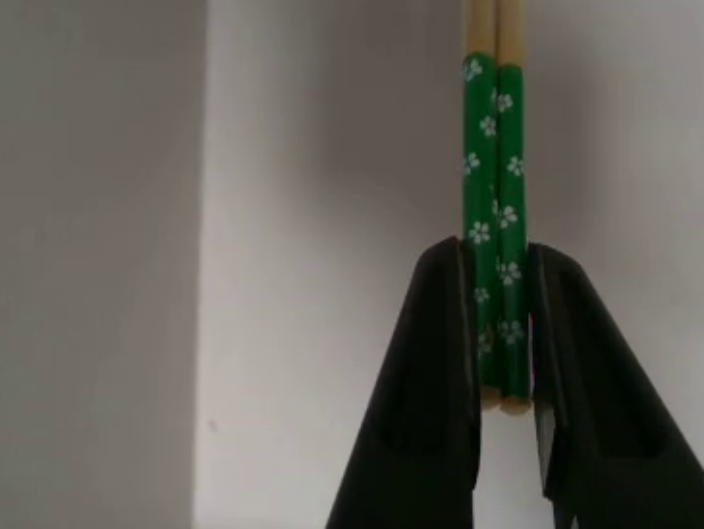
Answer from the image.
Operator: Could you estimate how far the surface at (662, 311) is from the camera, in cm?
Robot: 19.0
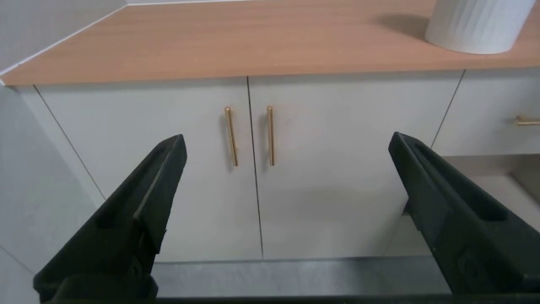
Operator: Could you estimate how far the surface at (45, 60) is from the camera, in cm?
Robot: 54.2
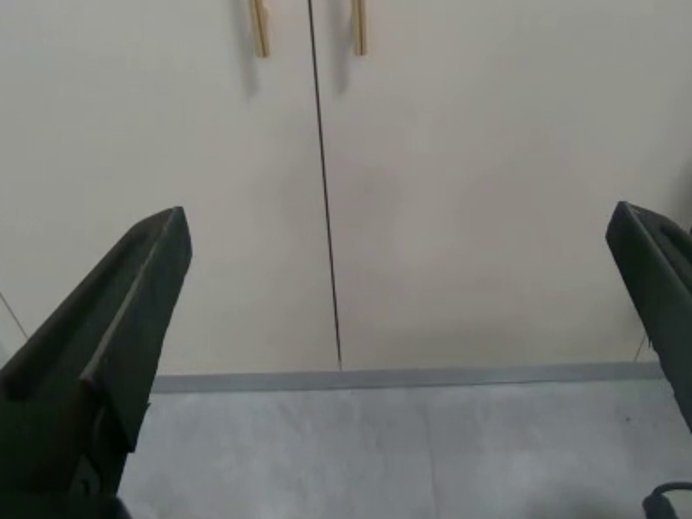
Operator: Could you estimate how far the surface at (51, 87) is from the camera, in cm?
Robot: 51.1
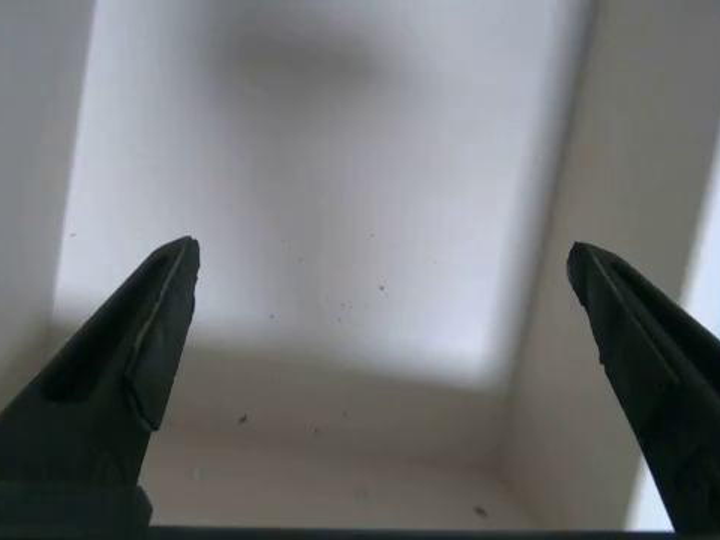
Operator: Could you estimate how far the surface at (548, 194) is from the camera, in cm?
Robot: 32.7
